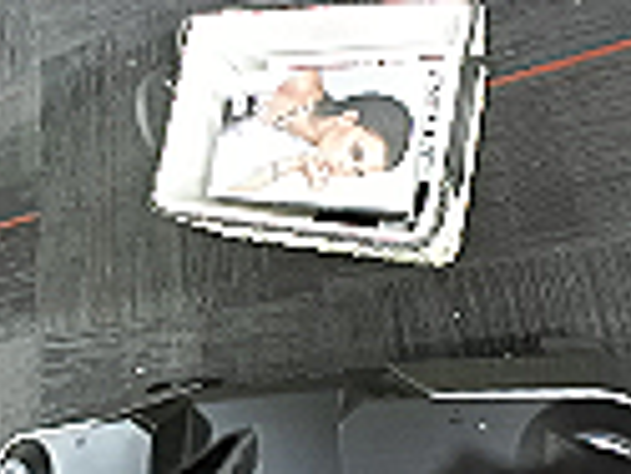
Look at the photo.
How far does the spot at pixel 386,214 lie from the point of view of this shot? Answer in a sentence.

From where the picture was taken, the spot at pixel 386,214 is about 50.6 centimetres away.

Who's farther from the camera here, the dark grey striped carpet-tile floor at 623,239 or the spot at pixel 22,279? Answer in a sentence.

Between the dark grey striped carpet-tile floor at 623,239 and the spot at pixel 22,279, the more distant from the lens is the spot at pixel 22,279.

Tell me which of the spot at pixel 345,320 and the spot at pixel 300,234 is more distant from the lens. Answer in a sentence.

Given the spot at pixel 345,320 and the spot at pixel 300,234, the farther one from the lens is the spot at pixel 345,320.

